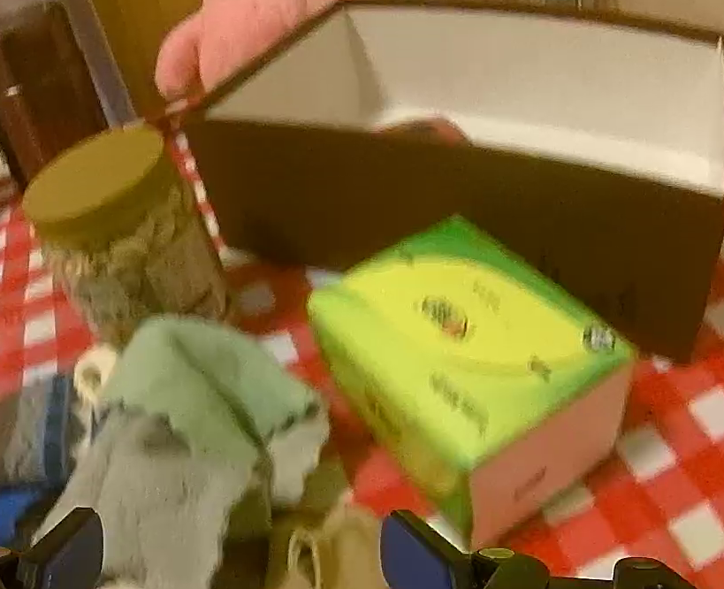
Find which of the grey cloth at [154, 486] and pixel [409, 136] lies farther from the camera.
Pixel [409, 136].
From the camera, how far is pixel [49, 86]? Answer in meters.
0.538 meters.
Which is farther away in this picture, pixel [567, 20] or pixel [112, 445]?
Pixel [567, 20].
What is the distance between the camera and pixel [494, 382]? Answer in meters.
0.263 meters.
